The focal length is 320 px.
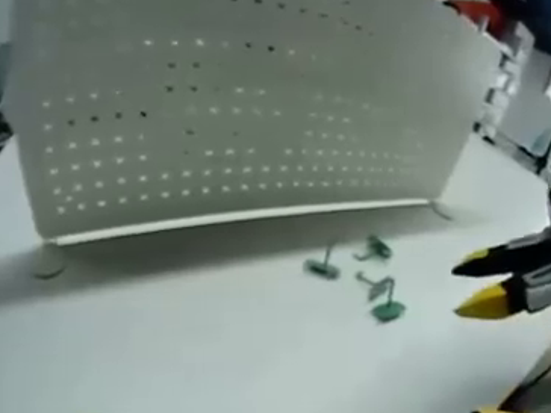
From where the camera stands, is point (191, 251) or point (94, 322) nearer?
point (94, 322)

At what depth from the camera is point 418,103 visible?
458 millimetres

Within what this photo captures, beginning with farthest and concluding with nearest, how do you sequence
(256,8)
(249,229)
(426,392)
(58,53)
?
(249,229) → (256,8) → (426,392) → (58,53)

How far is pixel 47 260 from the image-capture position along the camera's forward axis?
31.4cm

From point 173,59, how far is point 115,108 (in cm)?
7.4

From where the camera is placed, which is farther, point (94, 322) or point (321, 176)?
point (321, 176)

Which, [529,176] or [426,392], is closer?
[426,392]

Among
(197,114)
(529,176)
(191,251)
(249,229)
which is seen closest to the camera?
(197,114)

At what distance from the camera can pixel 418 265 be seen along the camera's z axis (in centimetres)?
43.7

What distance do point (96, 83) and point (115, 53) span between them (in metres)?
0.035

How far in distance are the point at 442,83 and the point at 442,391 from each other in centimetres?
45.0

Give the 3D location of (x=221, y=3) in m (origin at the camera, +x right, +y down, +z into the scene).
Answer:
(-0.054, -0.207, 0.275)

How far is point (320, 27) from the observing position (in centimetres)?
33.0

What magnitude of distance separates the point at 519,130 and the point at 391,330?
5.038 meters

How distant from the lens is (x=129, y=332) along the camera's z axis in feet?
0.870

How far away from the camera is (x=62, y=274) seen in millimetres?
304

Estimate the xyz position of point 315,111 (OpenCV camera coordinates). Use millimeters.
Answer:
(49, -123, 397)

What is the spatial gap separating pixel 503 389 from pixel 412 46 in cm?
46.6

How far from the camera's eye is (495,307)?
0.215m

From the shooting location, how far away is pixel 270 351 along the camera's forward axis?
278mm

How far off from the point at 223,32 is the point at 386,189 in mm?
384

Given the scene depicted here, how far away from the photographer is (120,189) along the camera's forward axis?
0.343m

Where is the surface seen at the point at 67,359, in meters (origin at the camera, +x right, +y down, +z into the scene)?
(-0.192, 0.127, 0.223)
